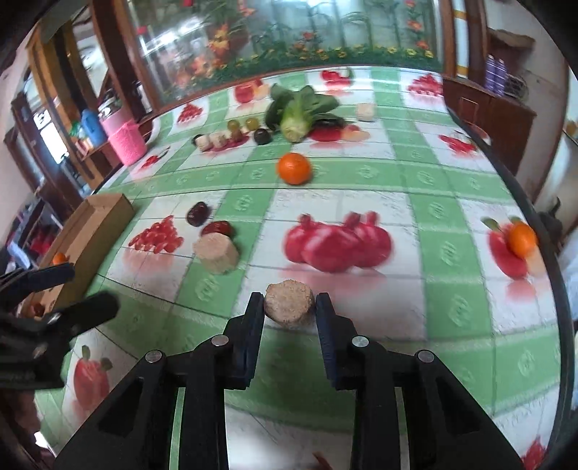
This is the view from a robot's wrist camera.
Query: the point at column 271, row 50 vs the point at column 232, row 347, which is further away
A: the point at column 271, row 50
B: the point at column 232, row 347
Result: A
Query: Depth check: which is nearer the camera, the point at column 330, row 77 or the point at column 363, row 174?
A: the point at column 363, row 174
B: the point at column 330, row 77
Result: A
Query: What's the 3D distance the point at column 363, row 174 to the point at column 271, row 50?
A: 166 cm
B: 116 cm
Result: B
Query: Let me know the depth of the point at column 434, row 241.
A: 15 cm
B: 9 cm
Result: A
